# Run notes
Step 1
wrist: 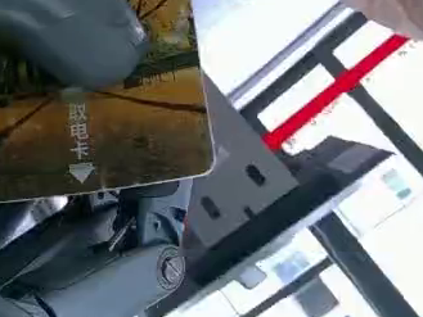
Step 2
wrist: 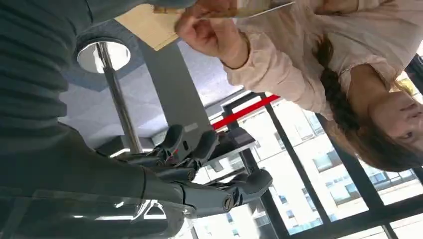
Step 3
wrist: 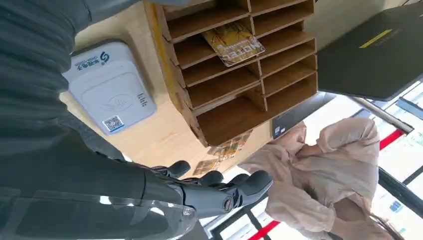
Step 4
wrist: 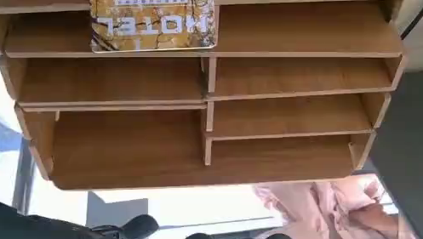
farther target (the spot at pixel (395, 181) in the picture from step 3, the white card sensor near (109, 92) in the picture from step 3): the spot at pixel (395, 181) in the picture from step 3
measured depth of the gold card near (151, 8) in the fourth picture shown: 0.16 m
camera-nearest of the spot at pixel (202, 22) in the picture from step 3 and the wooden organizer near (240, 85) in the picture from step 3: the spot at pixel (202, 22) in the picture from step 3
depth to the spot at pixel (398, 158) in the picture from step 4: 0.26 m
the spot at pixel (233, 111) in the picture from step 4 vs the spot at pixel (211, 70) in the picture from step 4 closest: the spot at pixel (211, 70) in the picture from step 4
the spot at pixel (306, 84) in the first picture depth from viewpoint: 3.55 m
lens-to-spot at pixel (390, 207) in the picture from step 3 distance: 3.00 m
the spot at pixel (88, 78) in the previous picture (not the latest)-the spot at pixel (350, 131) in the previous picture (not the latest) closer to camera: the spot at pixel (88, 78) in the previous picture (not the latest)
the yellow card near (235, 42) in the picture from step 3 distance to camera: 0.25 m
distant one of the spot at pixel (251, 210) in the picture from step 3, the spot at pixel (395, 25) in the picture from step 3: the spot at pixel (251, 210) in the picture from step 3
